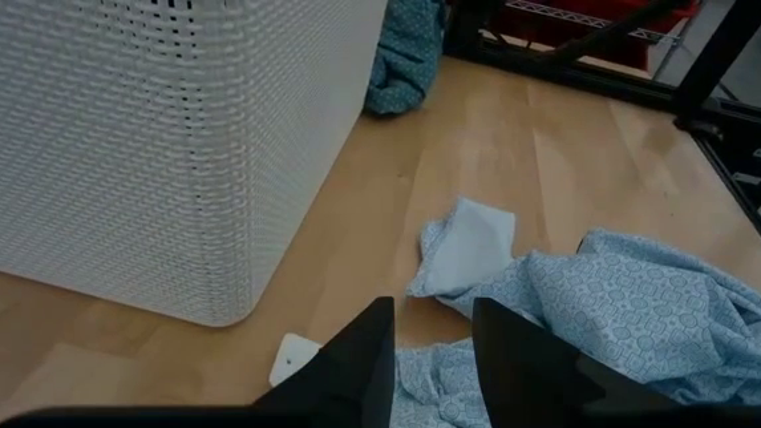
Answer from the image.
> How far does the hand need to go straight ahead to be even with the small white tag? I need it in centimeters.
11.7 cm
> Shift needed to aim at the small white tag, excluding any forward motion? I need it in centimeters.
6.8 cm left, then 8.8 cm down
